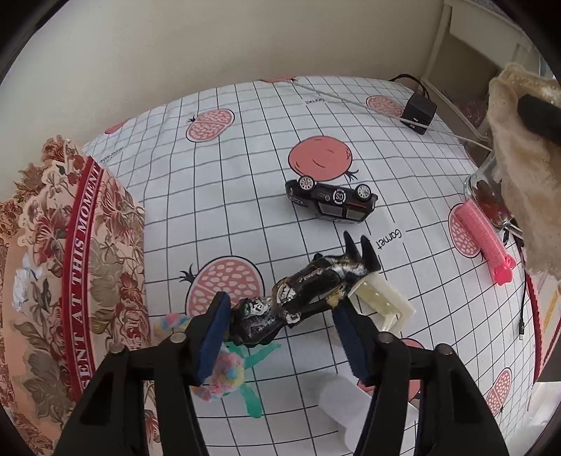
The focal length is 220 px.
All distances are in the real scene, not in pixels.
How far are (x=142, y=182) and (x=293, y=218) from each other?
0.573ft

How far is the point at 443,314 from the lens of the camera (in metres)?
0.142

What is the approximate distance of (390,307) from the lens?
0.405 ft

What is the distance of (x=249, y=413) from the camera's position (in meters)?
0.119

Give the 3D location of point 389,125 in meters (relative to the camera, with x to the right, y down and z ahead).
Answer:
(0.149, -0.156, 0.233)

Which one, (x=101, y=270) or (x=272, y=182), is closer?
(x=101, y=270)

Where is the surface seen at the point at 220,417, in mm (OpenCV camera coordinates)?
(-45, 133, 117)

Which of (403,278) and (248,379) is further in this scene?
(403,278)

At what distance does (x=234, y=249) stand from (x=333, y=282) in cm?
8.6

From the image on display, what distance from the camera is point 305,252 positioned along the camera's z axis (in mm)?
167

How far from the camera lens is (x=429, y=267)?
15.9 centimetres

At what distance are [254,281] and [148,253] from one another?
0.334 ft

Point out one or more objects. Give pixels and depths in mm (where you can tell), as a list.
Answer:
- desk (245, 116): 237 mm
- black-and-gold figurine (302, 298): 113 mm
- floral gift box (70, 246)

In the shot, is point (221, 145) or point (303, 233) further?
point (221, 145)

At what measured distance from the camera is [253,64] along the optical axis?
29.4 centimetres

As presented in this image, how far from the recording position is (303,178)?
154 mm

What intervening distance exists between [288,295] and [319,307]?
0.018 metres

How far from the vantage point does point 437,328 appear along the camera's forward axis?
0.137 m
